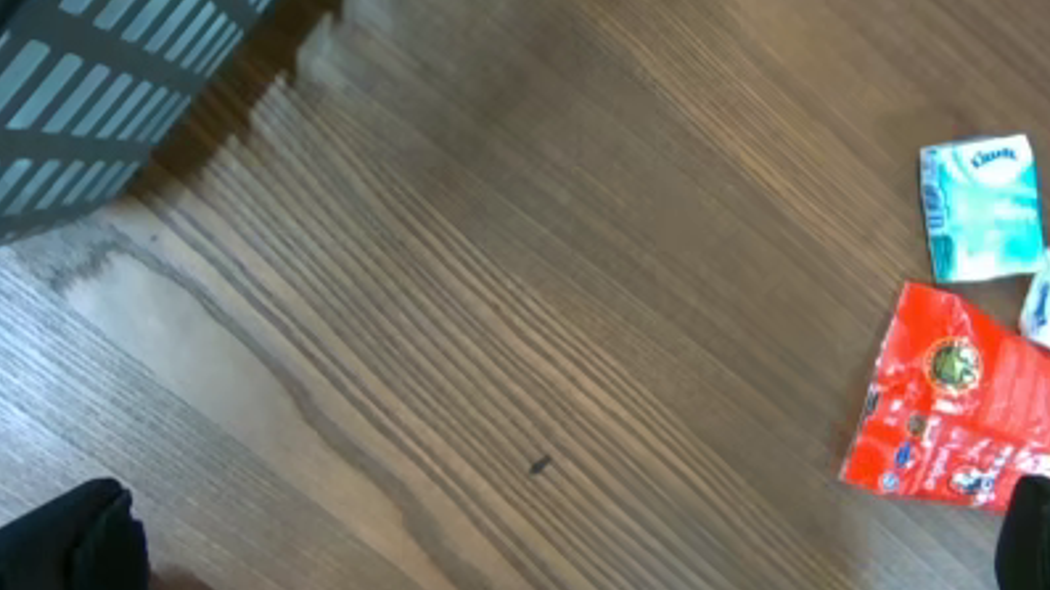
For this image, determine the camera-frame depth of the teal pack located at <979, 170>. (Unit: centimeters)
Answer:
43.8
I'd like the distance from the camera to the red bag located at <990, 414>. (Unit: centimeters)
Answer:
45.8
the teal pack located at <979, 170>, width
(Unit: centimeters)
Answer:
5.5
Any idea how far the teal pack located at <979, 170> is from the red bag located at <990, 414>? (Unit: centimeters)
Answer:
13.2
